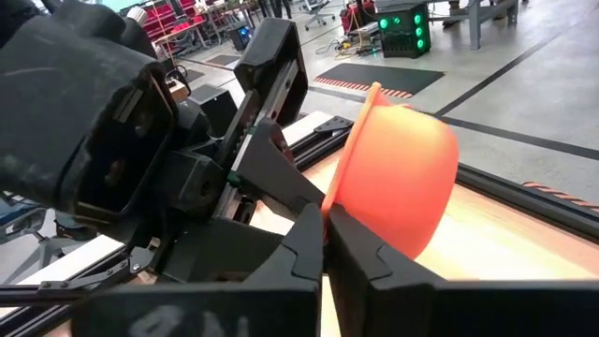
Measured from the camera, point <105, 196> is 0.105 metres away.
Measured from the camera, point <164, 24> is 5.283 metres away.
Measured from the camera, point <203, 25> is 5.702 metres away.
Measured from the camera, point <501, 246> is 0.307 metres away.
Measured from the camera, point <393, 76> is 3.013 metres away.
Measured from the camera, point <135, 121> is 0.107 metres away.
